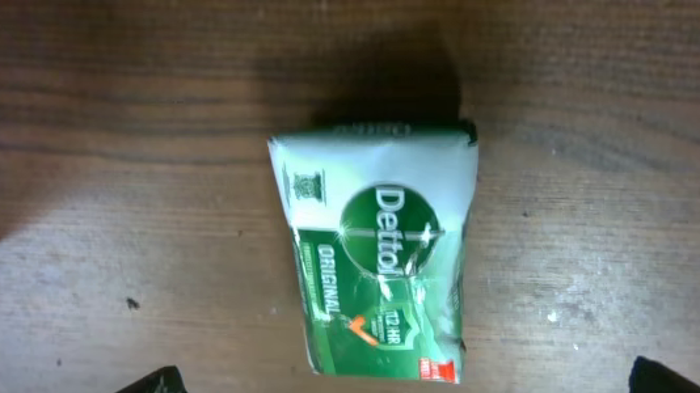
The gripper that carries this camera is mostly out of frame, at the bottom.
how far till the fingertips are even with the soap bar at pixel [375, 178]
1.4 in
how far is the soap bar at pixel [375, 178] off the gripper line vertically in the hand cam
up by 1.5 in
